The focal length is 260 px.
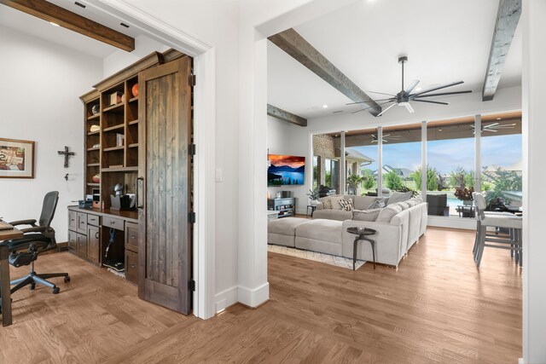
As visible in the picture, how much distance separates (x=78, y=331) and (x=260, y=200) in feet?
5.94

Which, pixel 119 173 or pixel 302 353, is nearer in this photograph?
pixel 302 353

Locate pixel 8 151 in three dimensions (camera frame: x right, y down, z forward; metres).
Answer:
(-3.87, -0.45, 3.87)

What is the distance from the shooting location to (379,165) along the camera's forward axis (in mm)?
7785

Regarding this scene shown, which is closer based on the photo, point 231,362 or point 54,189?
point 231,362

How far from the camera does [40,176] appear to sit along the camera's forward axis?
4.20 m

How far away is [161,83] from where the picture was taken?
2.56m

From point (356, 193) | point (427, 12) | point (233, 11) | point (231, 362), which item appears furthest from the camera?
point (356, 193)

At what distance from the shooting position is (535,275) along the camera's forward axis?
139cm

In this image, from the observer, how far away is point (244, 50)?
2.54 meters

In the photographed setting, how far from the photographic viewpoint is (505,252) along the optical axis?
4.32 m

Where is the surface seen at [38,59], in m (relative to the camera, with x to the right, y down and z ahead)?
(-3.69, -1.93, 4.16)

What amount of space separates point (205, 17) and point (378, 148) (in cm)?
665

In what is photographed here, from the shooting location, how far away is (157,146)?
2590 millimetres

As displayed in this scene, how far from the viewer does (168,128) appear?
2482 millimetres

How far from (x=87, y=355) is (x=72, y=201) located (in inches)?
142

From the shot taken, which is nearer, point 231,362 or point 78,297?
point 231,362

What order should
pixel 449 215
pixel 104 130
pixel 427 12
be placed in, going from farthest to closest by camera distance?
pixel 449 215 → pixel 104 130 → pixel 427 12

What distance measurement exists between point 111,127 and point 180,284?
9.58ft

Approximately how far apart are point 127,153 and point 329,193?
6176mm

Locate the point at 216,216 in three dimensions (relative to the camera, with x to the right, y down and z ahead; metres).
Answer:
(-0.50, 0.31, 2.35)

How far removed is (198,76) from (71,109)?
11.9 feet

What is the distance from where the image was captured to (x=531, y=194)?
1403 millimetres
